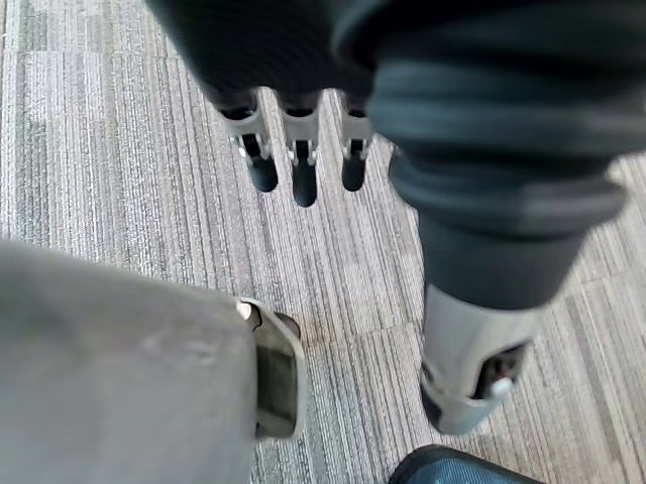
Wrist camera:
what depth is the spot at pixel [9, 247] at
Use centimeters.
The camera sees the spot at pixel [9, 247] at a depth of 6.4 cm.
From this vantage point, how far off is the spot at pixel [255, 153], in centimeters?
The z-distance from the camera to the spot at pixel [255, 153] is 14.9 cm.
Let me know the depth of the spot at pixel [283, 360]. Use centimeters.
The distance between the lens and the spot at pixel [283, 360] is 7.9 cm.
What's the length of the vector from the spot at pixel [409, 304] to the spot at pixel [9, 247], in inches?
Straight-line distance, the spot at pixel [409, 304] to the spot at pixel [9, 247]: 18.2 in.
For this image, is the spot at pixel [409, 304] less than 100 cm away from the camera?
yep
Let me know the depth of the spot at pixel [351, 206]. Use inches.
The depth of the spot at pixel [351, 206] is 19.2 in.
